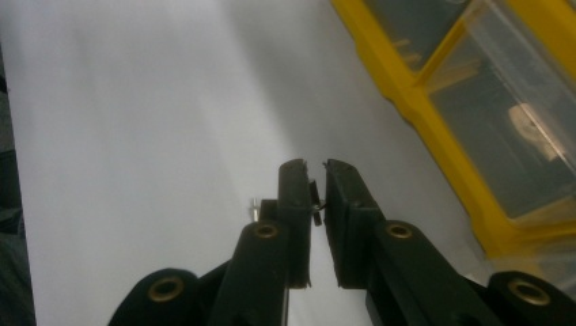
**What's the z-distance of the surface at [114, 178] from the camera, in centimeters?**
20.4 cm

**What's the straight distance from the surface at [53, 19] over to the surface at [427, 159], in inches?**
12.9 in

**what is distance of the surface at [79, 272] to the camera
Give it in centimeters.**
18.2 cm

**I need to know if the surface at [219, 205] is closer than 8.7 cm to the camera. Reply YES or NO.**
NO

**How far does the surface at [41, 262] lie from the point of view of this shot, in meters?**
0.182 m

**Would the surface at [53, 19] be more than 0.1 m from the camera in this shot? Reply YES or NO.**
YES

